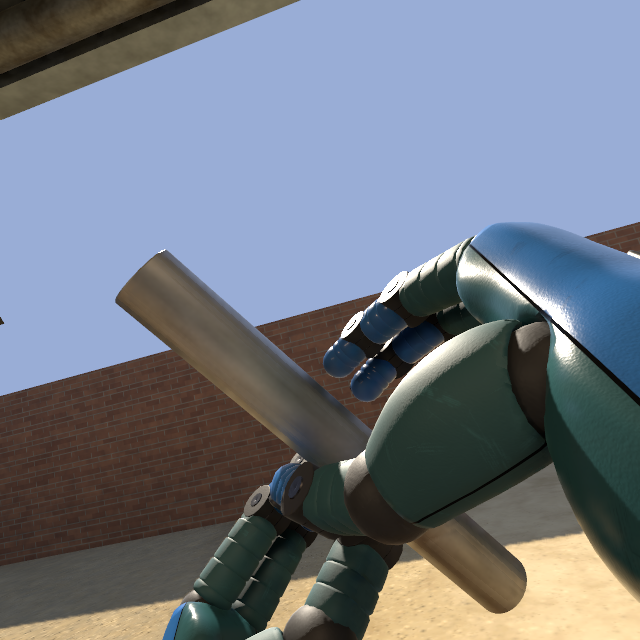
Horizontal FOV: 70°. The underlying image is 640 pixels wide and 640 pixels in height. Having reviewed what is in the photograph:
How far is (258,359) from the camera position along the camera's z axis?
0.523 ft

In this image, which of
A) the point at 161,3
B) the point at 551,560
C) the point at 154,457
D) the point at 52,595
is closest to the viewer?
the point at 161,3

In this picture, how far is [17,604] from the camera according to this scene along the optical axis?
461.5cm

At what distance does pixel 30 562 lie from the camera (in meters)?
6.721

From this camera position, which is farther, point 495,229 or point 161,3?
point 161,3

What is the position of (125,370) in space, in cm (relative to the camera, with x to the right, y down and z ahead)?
(-301.8, 78.4, 702.7)

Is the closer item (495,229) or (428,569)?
(495,229)

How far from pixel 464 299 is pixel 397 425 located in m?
0.042

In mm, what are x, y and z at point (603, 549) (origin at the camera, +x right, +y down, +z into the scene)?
(39, 32, 62)

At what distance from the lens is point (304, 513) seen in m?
0.124

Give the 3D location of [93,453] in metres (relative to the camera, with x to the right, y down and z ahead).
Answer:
(-3.472, 2.047, 6.942)

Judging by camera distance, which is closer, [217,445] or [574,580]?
[574,580]

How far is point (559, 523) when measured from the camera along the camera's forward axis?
3.399 meters

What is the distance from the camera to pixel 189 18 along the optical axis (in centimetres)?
183.8

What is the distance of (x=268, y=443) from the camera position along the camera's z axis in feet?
20.921

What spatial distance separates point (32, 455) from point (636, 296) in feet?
28.634

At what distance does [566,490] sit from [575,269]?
0.039 m

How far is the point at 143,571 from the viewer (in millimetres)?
4761

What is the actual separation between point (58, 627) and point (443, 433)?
4.839 meters

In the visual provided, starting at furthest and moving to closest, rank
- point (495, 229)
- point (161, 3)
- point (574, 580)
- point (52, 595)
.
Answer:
point (52, 595), point (574, 580), point (161, 3), point (495, 229)

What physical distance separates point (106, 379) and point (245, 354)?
304.12 inches

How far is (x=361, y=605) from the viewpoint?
5.27 inches

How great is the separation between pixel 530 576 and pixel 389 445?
3215 mm
